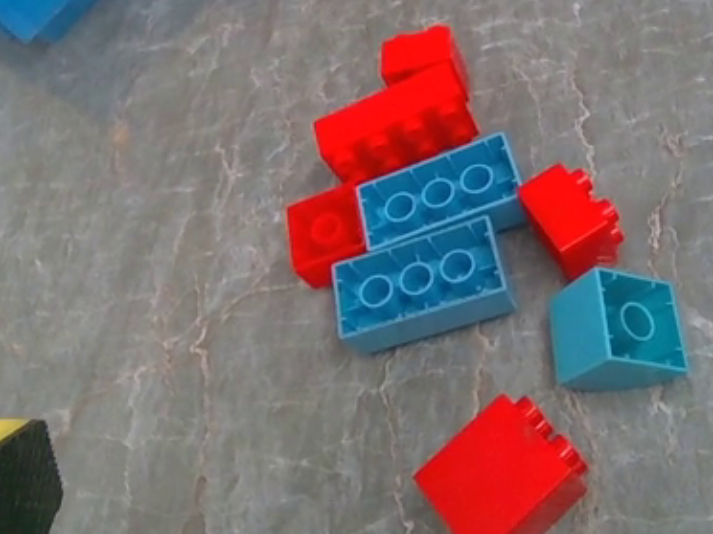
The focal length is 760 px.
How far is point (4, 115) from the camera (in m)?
0.464
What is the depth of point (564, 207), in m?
0.261
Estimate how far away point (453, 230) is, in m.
0.281
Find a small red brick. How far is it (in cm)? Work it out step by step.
Pixel: (570, 219)
Opposite edges: (542, 240), (606, 199)
Size in the image = √((606 − 542)² + (240 − 199)²) = 76 px
Actual size ≈ 2.7 cm
Distance = focal length × actual size ÷ size in the image = 760 × 2.7 ÷ 76 = 27.0 cm
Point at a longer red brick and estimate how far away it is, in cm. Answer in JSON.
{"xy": [393, 129], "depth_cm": 31.0}
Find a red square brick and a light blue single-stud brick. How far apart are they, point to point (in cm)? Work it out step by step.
Red square brick: at (501, 479), depth ≈ 22.1 cm
Light blue single-stud brick: at (620, 328), depth ≈ 23.9 cm
Offset in the image plane ≈ 5.7 cm
Depth offset = 23.9 − 22.1 = 1.8 cm
Straight-line distance = √(offset in the image plane² + depth offset²) = √(5.7² + 1.8²) = 6.0 cm
